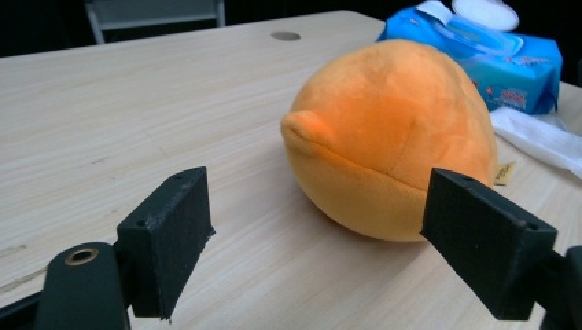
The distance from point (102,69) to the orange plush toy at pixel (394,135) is 36.4 centimeters.
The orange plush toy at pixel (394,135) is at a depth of 13.6 centimeters.
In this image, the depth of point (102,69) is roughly 35.4 centimeters.
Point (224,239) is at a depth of 18.7 centimeters.
